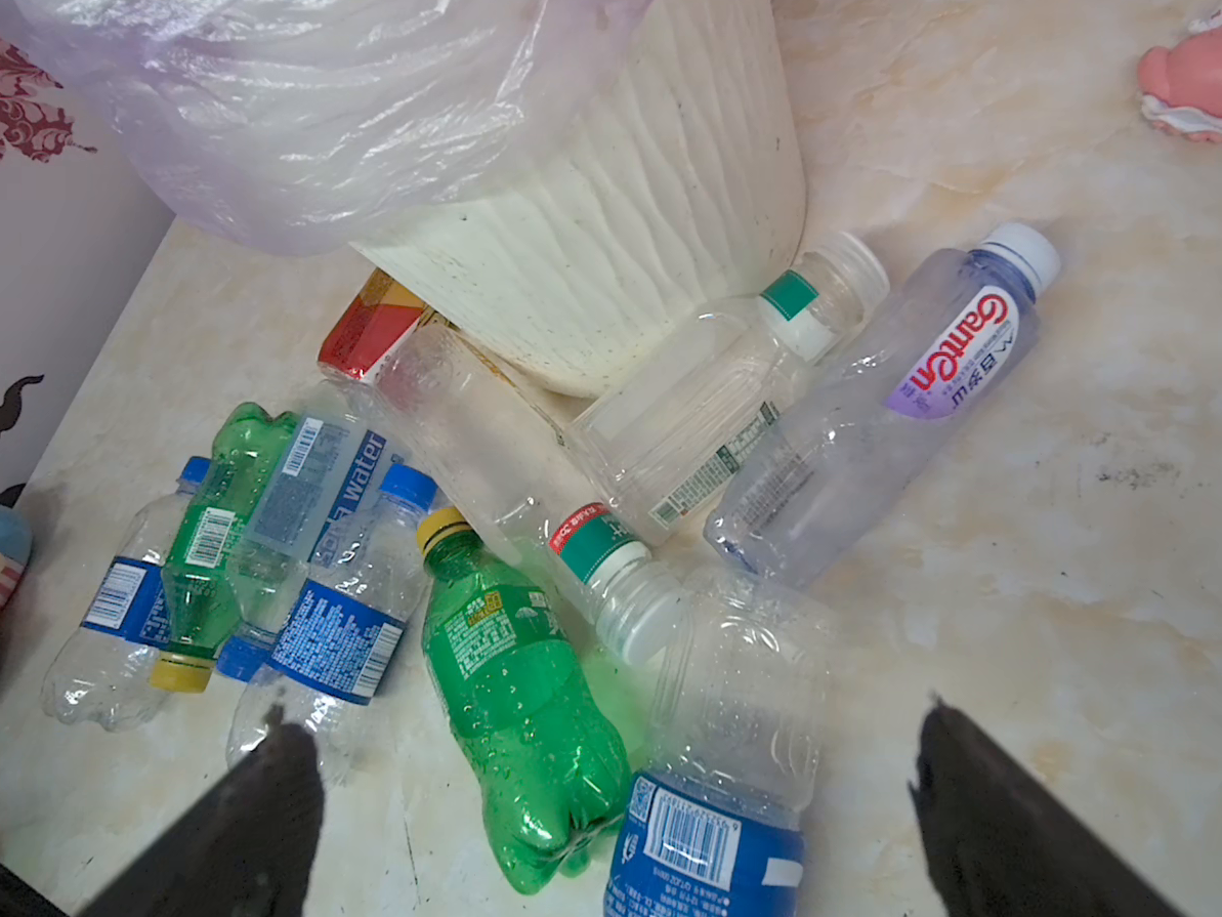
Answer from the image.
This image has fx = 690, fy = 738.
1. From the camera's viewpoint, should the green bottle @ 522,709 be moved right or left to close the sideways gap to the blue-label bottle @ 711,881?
right
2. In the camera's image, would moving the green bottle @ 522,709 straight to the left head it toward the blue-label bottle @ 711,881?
no
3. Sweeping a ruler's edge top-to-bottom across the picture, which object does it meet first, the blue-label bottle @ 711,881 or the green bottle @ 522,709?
the green bottle
